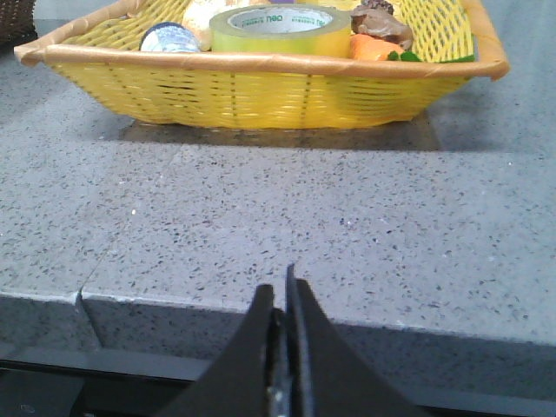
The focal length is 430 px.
Looking at the gripper, you'd find the tape at (307, 36) off to the right in this shot.
In the image, the sideways direction away from the yellow wicker basket at (203, 89) for the gripper is right.
